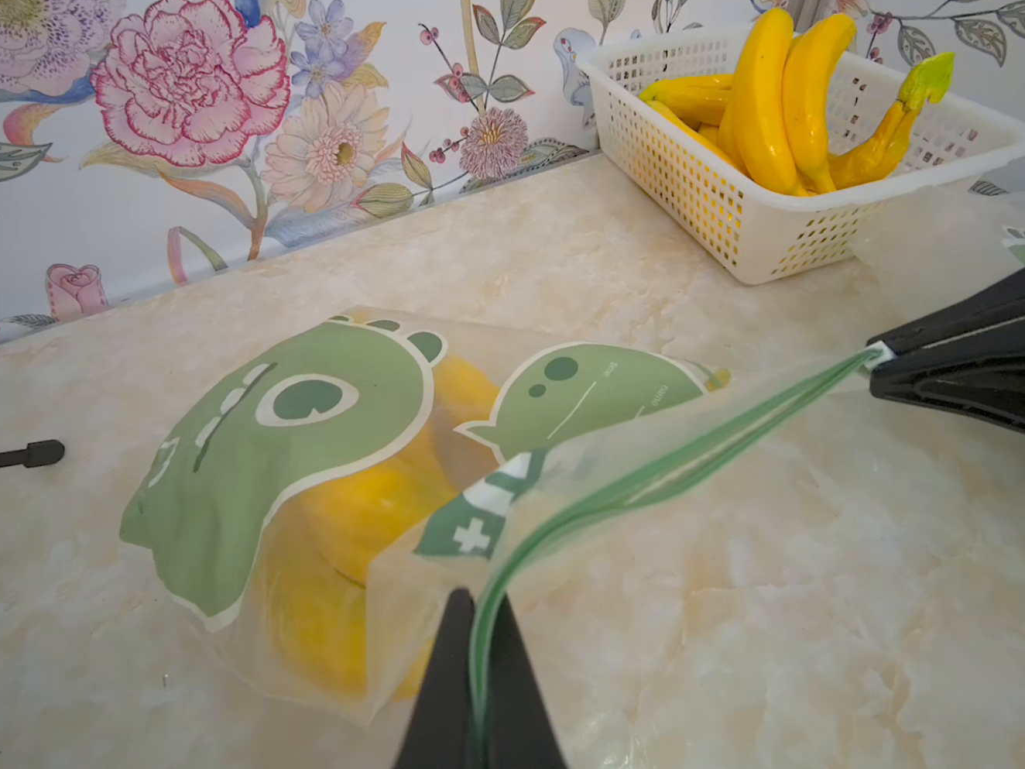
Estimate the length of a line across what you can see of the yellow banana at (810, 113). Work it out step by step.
True size ≈ 13.9 cm
Edges: (803, 175), (823, 20)
Size in the image = √((823 - 803)² + (175 - 20)²) = 156 px
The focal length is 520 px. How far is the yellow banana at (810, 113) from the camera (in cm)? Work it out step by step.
Depth = focal length · true size / size in the image = 520 · 13.9 / 156 = 46.3 cm
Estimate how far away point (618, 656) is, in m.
0.268
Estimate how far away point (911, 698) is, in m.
0.249
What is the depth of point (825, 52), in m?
0.441
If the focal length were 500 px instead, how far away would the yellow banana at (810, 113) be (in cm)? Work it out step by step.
Depth = focal length · true size / size in the image = 500 · 13.9 / 156 = 44.6 cm
